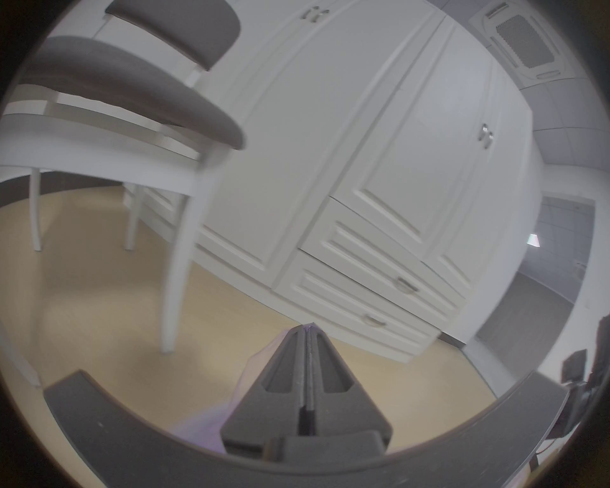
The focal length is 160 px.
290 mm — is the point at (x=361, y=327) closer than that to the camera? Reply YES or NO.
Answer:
NO
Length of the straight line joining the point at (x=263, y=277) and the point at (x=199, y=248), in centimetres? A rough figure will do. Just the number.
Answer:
26
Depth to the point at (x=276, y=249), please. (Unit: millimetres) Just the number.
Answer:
513
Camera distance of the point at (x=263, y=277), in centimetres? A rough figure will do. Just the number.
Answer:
54
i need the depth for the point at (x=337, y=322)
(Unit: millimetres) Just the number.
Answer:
584
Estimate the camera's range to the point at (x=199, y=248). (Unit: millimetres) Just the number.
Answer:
533
